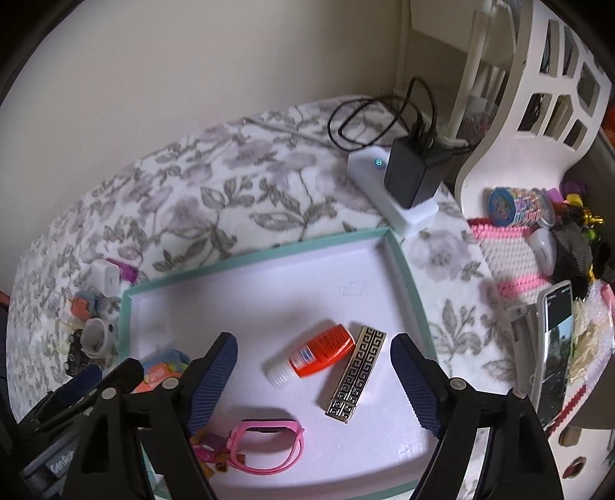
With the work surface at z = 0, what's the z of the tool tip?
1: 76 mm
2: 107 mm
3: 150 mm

1

